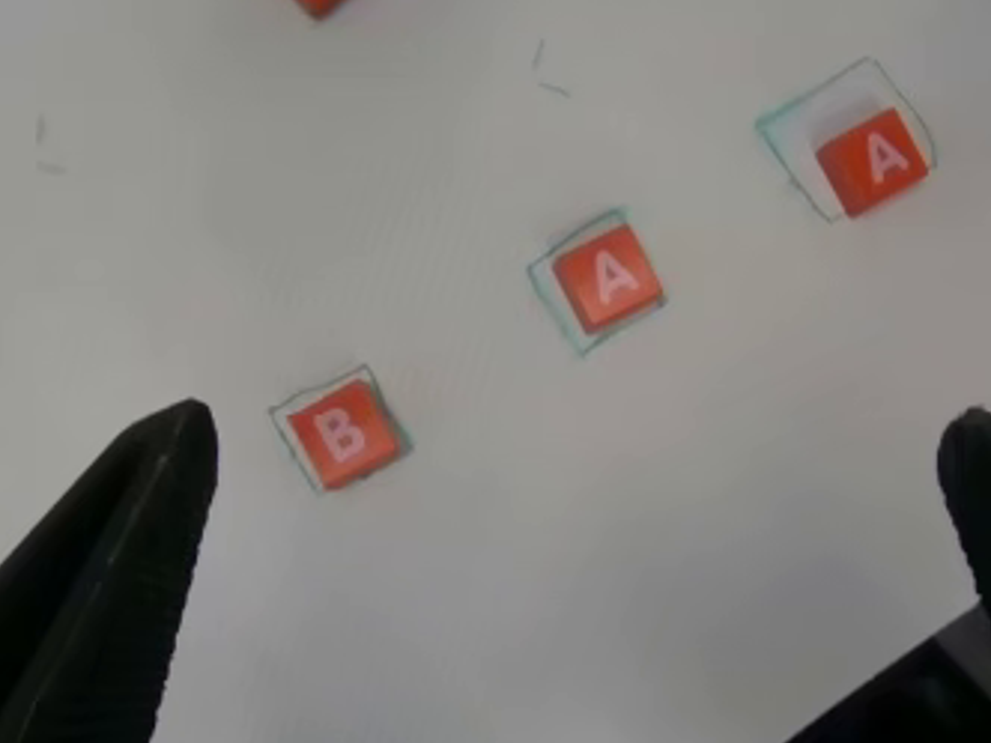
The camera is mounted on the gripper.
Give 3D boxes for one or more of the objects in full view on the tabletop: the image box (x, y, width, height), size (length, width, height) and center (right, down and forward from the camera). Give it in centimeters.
1. red letter block: [818, 110, 110, 108]; [3.2, 3.1, 1.5]; [14.4, -7.9, 38.1] cm

